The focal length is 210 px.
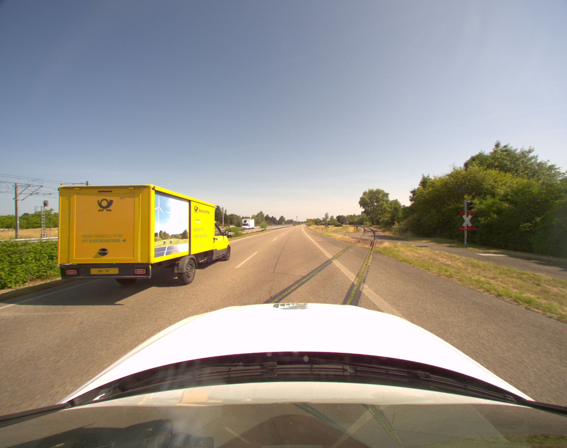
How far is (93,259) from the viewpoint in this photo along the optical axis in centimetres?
303

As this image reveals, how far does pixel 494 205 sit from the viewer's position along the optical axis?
13.8 m

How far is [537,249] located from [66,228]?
17.1m

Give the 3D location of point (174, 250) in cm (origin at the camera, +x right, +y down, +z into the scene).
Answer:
(-250, 61, 468)

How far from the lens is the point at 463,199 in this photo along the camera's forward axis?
17.1 metres

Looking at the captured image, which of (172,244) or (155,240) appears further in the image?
(172,244)

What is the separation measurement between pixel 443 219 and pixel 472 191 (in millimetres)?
2922

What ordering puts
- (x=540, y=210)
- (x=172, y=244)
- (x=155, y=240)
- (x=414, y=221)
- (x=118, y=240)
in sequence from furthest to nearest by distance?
(x=414, y=221), (x=540, y=210), (x=172, y=244), (x=155, y=240), (x=118, y=240)

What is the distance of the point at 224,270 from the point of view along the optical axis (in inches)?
262

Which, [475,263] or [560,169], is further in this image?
[560,169]

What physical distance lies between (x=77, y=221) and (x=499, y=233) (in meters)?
18.9

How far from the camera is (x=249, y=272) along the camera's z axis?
21.3ft

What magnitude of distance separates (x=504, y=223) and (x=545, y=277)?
9.16 metres

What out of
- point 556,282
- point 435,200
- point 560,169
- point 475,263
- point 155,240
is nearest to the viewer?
point 155,240

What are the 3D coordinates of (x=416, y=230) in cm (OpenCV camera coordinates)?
(1390, 85, 2290)

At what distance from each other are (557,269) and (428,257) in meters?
3.41

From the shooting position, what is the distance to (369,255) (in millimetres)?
9498

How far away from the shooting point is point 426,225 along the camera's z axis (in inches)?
794

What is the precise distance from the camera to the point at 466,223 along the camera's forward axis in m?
13.2

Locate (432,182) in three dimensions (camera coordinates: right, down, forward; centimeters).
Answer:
(1524, -418, 2237)

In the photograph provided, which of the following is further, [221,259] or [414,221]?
[414,221]

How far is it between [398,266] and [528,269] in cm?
387

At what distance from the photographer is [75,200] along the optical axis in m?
3.03
